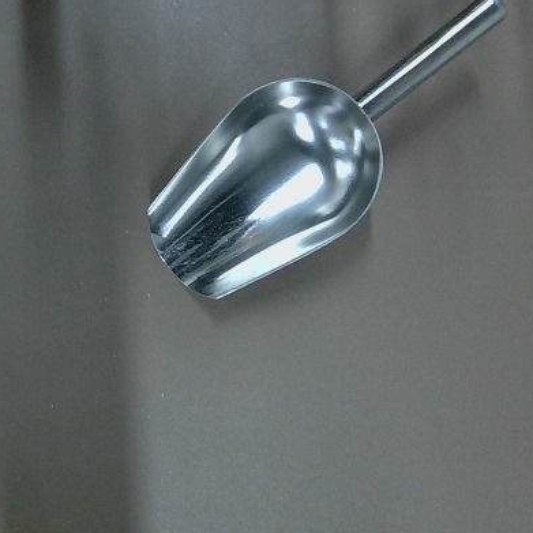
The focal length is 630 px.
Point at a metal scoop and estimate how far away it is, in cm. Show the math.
Position in the image: (281, 179)
Edge pixels: (280, 80), (380, 179)
Span in the image = √((380 - 280)² + (179 - 80)²) = 141 px
Physical span ≈ 8.0 cm
Distance = focal length · physical span / span in the image = 630 · 8.0 / 141 = 35.7 cm
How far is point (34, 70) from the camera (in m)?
0.41
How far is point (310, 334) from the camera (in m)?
0.39
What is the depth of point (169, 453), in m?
0.39
